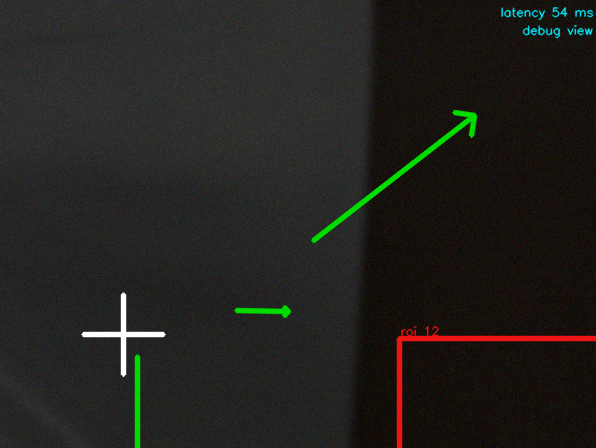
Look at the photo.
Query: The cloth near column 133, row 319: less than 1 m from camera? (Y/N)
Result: Y
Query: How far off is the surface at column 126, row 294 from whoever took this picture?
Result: Roughly 0.599 m
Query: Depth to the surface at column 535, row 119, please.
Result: Roughly 0.545 m
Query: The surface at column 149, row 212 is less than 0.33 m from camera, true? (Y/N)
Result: N
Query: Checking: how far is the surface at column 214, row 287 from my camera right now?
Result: Roughly 0.591 m
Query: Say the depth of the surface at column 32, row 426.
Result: Roughly 0.628 m
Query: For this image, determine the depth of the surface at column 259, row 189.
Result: Roughly 0.573 m
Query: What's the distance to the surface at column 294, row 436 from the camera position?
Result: Roughly 0.610 m
